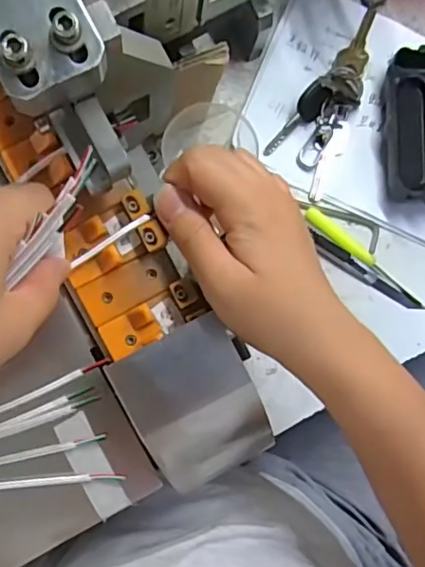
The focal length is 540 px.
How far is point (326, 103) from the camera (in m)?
0.396
